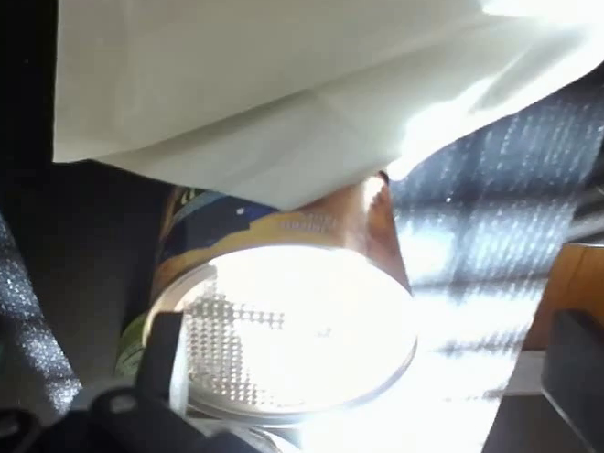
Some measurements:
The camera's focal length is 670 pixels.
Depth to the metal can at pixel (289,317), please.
About 0.202 m.

